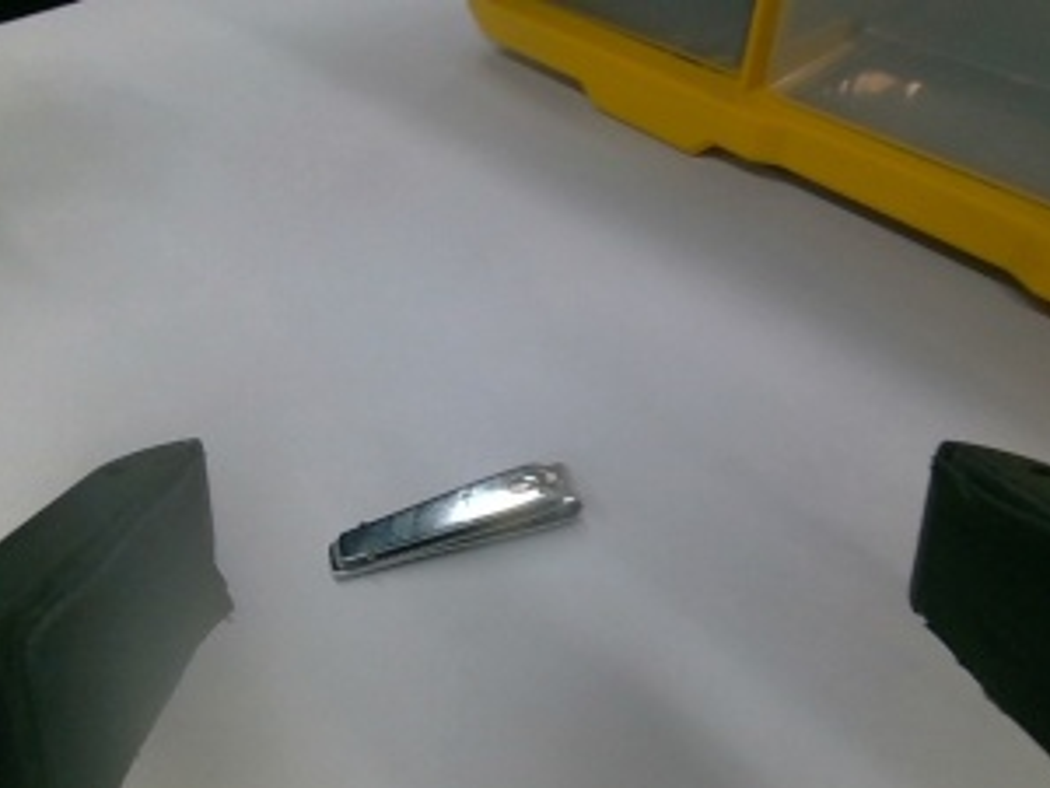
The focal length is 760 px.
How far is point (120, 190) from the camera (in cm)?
27.6
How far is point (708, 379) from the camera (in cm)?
20.2
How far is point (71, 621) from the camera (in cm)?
6.4
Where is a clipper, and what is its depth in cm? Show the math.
Position in the image: (453, 516)
Edges: (330, 555), (572, 486)
Apparent size = √((572 − 330)² + (555 − 486)²) = 252 px
True size ≈ 5.7 cm
Depth = focal length × true size ÷ apparent size = 760 × 5.7 ÷ 252 = 17.2 cm
